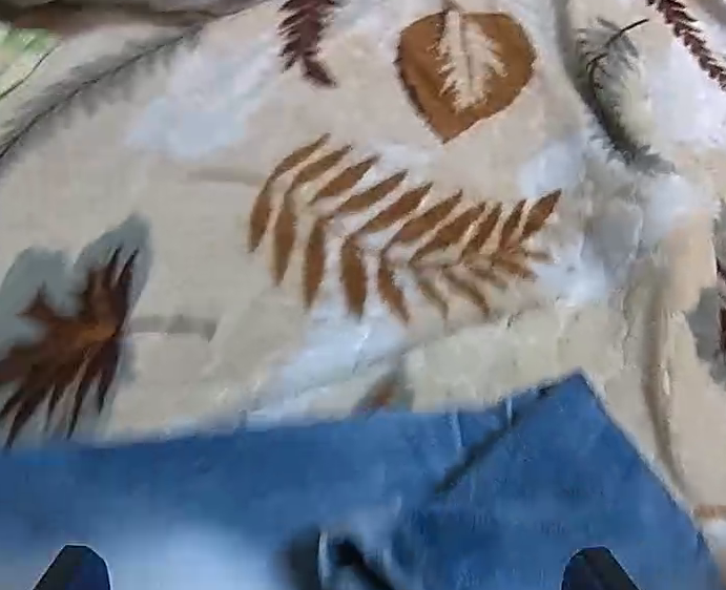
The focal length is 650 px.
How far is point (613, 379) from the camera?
27.3 cm

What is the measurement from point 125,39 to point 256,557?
0.379 meters

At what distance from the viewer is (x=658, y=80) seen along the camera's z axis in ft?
1.448

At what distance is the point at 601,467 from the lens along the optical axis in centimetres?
20.3

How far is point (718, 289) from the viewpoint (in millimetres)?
312

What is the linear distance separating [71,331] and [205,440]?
0.101 m

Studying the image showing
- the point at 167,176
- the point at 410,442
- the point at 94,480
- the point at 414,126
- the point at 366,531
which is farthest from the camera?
the point at 414,126

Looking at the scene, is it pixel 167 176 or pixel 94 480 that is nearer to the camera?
pixel 94 480

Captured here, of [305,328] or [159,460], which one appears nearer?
[159,460]

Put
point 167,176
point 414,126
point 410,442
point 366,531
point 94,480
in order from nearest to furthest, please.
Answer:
point 366,531 → point 94,480 → point 410,442 → point 167,176 → point 414,126

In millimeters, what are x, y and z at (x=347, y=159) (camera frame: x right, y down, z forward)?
(-8, -76, 353)

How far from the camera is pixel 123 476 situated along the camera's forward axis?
0.657 feet

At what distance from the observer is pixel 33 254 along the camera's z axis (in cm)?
29.7

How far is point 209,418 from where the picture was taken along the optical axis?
24.9cm

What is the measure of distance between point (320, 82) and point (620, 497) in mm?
302

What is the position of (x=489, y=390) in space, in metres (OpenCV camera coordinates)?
(0.054, 0.040, 0.268)

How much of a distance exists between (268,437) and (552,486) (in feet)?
0.322

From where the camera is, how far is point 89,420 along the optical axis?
24.4 cm

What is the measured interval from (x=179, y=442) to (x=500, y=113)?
286 millimetres

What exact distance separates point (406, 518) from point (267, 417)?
0.089 metres

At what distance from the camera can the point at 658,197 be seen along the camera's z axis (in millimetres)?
305

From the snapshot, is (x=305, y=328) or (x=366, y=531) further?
(x=305, y=328)

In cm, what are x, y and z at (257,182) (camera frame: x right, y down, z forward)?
(-5.5, -6.0, 33.6)
